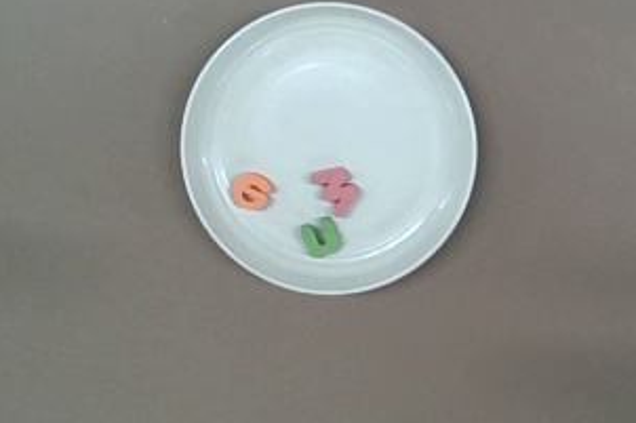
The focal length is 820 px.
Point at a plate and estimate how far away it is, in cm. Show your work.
Location: (321, 85)
Opposite edges: (225, 45), (433, 253)
Apparent size = sqrt((433 - 225)**2 + (253 - 45)**2) = 294 px
True size ~ 19.9 cm
Depth = focal length * true size / apparent size = 820 * 19.9 / 294 = 55.5 cm
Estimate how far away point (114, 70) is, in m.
0.57
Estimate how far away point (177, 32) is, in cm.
56.2
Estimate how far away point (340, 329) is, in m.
0.59
